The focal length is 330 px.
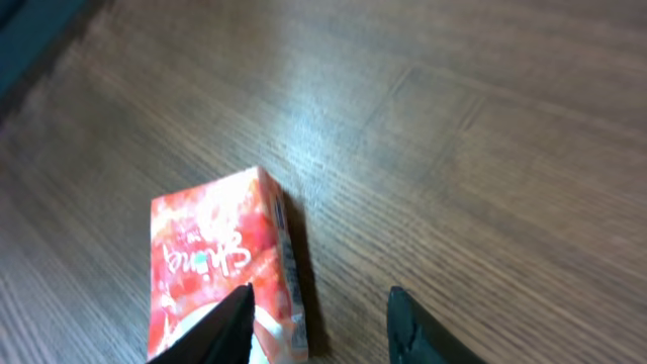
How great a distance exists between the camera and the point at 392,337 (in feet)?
0.285

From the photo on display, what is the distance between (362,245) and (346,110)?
6.5 centimetres

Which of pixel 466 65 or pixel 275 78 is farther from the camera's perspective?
pixel 275 78

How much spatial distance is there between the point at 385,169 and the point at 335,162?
24 mm

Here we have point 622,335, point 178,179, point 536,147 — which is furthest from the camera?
point 178,179

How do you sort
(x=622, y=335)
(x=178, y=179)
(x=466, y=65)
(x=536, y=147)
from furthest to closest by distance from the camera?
(x=178, y=179)
(x=466, y=65)
(x=536, y=147)
(x=622, y=335)

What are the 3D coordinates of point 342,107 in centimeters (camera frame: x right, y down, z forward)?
(1.1, -3.6, 16.1)

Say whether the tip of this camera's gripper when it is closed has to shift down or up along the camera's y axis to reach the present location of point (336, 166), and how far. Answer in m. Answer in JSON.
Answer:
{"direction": "up", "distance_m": 0.042}

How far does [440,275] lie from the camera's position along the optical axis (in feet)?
0.404

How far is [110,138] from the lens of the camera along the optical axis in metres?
0.204

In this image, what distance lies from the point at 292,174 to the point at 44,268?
0.507 ft

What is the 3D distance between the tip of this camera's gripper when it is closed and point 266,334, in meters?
0.026

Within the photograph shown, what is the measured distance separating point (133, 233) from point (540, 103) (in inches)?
7.96

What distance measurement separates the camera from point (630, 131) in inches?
4.73

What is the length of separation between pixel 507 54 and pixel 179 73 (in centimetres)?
18.3

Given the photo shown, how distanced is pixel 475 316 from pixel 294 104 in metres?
0.124

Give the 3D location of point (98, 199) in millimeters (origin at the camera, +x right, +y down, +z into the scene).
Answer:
(-129, 11, 189)

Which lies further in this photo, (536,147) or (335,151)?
(335,151)

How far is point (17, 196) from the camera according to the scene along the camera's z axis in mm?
212

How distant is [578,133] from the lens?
4.92 inches

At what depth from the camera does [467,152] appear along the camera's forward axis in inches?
5.34

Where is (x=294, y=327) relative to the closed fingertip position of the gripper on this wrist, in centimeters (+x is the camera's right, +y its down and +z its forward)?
(-0.9, 1.6, 1.9)

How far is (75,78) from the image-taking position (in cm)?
23.8

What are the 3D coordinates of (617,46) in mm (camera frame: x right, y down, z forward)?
(120, -55, 132)

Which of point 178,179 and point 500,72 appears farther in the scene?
point 178,179

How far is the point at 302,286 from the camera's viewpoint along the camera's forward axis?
0.137m

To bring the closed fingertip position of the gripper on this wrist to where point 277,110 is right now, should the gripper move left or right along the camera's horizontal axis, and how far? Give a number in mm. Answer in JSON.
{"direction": "left", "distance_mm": 22}
